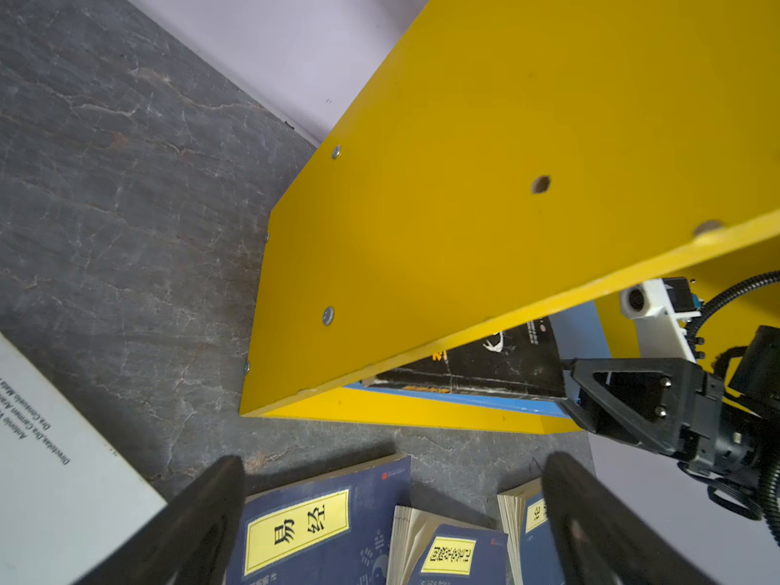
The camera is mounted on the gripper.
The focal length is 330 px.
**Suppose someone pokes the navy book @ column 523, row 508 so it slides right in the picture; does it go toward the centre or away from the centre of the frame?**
Away from the centre.

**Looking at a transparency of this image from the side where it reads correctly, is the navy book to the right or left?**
Right.

